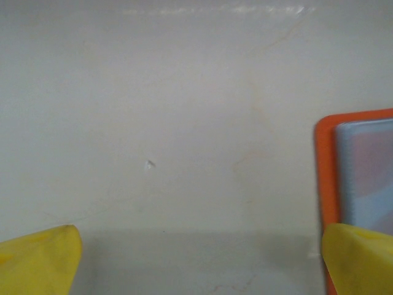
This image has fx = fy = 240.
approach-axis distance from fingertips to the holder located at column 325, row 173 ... 2.6 centimetres
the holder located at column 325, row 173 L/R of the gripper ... right
